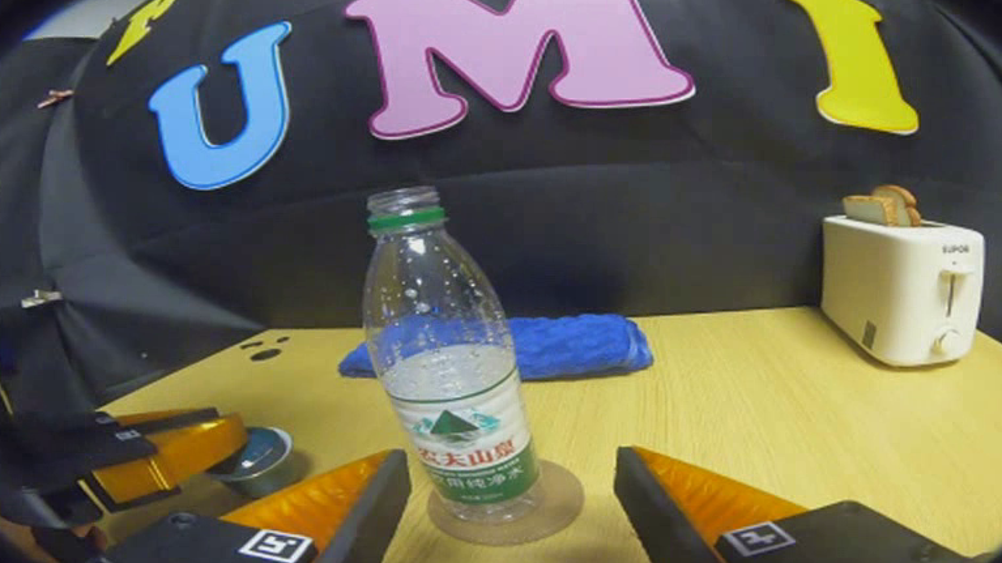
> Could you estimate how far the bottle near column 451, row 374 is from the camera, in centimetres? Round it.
19 cm.
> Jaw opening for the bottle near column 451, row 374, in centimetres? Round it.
7 cm.
